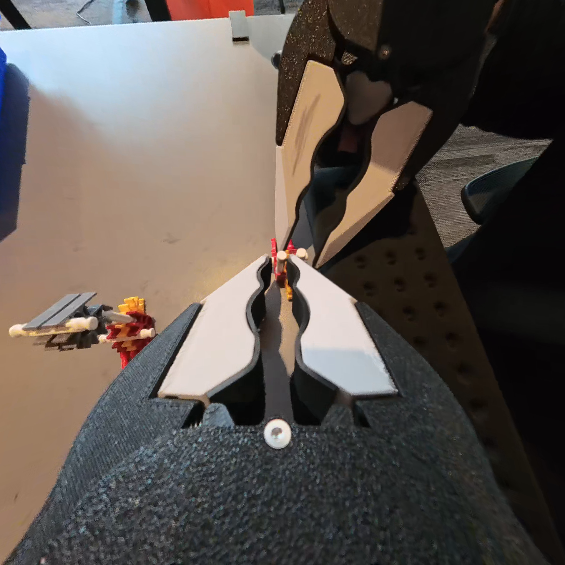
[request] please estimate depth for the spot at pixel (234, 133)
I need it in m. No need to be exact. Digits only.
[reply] 0.23
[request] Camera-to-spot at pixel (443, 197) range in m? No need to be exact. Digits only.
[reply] 1.09
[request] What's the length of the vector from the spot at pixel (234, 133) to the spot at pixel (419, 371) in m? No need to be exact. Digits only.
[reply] 0.25
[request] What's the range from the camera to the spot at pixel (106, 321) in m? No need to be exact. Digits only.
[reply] 0.13
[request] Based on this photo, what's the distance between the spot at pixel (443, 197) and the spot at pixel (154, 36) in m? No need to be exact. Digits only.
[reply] 1.22
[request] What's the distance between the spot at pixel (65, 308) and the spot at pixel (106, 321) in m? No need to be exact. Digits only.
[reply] 0.02
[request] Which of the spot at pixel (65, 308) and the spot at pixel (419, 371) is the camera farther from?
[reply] spot at pixel (65, 308)
